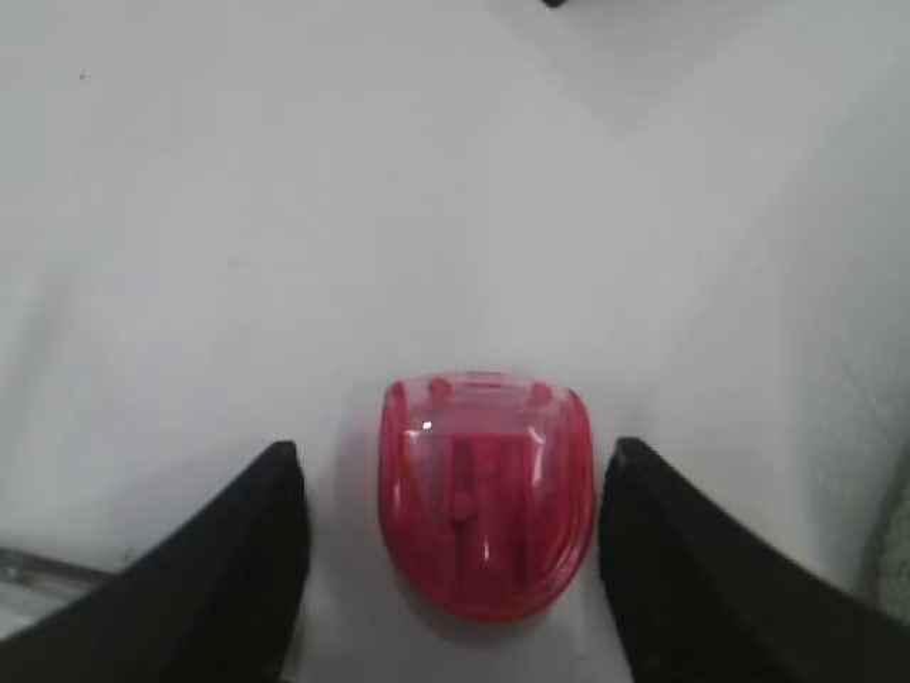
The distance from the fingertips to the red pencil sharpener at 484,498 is 9 mm.
